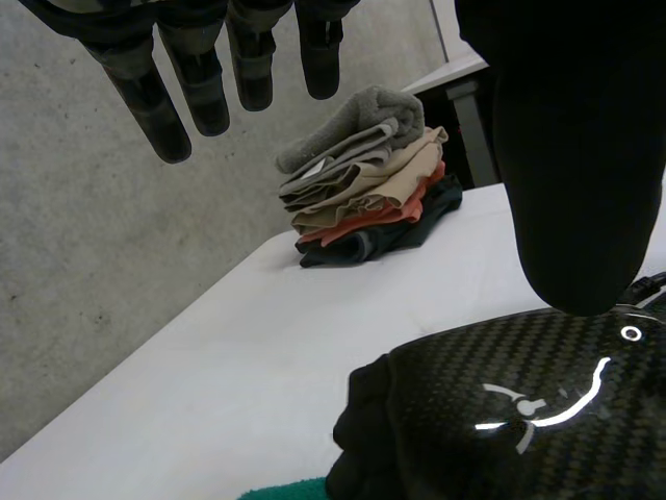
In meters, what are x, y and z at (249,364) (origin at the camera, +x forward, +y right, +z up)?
(0.480, -0.100, -0.130)

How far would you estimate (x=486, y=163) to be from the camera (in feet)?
5.432

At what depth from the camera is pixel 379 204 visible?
0.562 m

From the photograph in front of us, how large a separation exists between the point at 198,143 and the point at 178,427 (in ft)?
1.945

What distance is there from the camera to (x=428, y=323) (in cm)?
41.9

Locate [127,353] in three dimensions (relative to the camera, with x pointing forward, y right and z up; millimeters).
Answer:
(660, -336, -163)

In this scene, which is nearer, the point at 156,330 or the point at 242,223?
the point at 156,330

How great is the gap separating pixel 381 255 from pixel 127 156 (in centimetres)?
47.1

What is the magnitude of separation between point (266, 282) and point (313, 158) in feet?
0.782

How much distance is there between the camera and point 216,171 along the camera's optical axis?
870 mm

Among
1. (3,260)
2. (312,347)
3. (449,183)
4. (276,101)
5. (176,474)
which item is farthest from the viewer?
(276,101)

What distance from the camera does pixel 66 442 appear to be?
0.489 metres

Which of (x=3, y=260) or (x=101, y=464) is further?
(x=3, y=260)

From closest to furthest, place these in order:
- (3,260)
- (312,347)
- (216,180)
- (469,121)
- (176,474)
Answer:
(176,474) → (312,347) → (3,260) → (216,180) → (469,121)

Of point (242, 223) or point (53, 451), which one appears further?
point (242, 223)

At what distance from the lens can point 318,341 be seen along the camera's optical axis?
0.469 meters

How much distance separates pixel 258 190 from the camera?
97.1 cm

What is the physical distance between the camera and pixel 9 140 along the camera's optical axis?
56.2 centimetres

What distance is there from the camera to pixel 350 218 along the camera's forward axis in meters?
0.609

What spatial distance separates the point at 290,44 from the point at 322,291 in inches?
34.21

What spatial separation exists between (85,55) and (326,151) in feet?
1.469

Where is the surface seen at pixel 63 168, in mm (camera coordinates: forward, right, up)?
(616, -411, 130)

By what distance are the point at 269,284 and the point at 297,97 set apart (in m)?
0.674
